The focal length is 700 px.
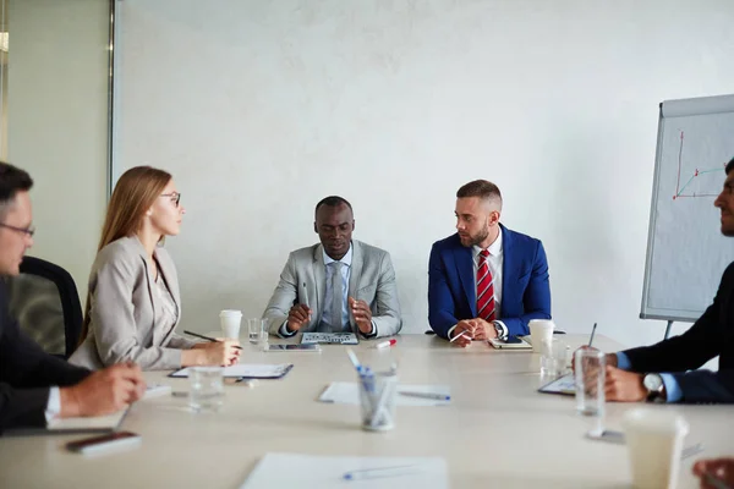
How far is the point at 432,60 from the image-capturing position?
168 inches

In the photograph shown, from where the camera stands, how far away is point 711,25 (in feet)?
13.8

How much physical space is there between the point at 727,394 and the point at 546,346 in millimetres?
777

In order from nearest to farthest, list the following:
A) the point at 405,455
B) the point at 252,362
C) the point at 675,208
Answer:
the point at 405,455
the point at 252,362
the point at 675,208

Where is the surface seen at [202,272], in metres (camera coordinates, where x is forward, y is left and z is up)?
(4.37, 1.03, -0.17)

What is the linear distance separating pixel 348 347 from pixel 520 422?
118 cm

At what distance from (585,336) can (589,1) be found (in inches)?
86.5

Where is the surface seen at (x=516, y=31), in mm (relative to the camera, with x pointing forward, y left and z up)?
(4266, -919, 1309)

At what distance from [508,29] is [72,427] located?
359cm

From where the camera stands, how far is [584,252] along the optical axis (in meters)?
4.31

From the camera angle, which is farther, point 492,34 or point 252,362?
point 492,34

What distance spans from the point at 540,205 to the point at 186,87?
2.31m

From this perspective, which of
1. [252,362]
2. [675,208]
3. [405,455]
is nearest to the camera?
[405,455]

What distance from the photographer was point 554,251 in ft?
14.1

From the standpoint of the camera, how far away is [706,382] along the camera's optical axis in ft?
5.93

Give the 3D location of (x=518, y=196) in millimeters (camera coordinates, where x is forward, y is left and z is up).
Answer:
(4289, -931, 298)

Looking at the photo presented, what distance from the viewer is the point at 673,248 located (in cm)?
380

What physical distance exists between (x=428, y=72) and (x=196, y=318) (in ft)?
6.94

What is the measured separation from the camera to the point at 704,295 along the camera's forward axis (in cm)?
370

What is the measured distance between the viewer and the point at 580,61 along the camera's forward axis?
4.26m

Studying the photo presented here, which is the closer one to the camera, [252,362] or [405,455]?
[405,455]

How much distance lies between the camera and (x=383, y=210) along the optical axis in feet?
14.2

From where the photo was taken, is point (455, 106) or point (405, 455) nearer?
point (405, 455)
